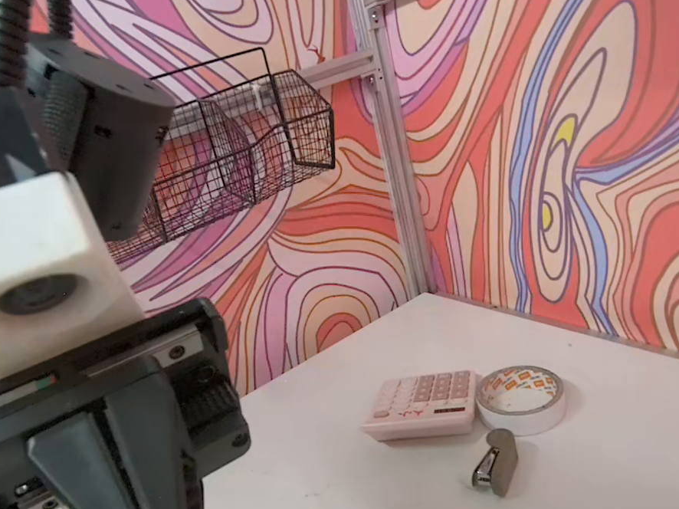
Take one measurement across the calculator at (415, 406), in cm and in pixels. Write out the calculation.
Physical span ≈ 11.7 cm
Endpoints: (371, 410), (474, 401)
Span in the image = √((474 - 371)² + (410 - 401)²) = 103 px
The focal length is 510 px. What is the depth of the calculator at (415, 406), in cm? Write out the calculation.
Depth = focal length × physical span / span in the image = 510 × 11.7 / 103 = 57.9 cm
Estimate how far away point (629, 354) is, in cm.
59.8
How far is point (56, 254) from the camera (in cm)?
10.8
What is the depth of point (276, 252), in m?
0.817
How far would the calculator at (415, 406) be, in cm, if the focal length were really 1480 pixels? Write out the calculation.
Depth = focal length × physical span / span in the image = 1480 × 11.7 / 103 = 168.1 cm
